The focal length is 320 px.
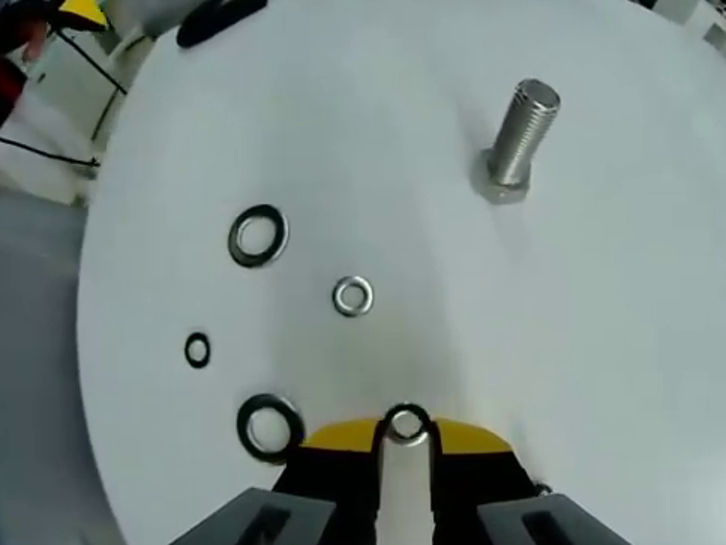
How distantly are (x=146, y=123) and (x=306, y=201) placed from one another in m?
0.194

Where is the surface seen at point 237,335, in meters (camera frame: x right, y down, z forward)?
(-0.062, 0.030, 0.146)

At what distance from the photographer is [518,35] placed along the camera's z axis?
0.198 m

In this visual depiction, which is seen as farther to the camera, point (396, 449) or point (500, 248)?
point (500, 248)

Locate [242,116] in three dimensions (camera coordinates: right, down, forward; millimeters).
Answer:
(-85, -107, 190)

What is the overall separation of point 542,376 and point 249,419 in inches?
5.48

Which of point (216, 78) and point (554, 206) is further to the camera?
point (216, 78)

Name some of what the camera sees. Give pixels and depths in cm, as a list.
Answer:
- large grey bolt (515, 138): 11.3 cm

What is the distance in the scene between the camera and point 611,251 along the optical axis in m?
0.137

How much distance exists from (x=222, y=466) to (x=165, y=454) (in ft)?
0.134

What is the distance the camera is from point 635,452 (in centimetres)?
10.3

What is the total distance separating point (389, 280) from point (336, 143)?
0.283 ft

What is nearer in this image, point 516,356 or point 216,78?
point 516,356

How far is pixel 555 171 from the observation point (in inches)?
6.05

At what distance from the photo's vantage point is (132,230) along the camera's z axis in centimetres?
17.6

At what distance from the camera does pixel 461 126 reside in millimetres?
168

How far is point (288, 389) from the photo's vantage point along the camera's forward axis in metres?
0.137

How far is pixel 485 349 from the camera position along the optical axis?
13.2cm
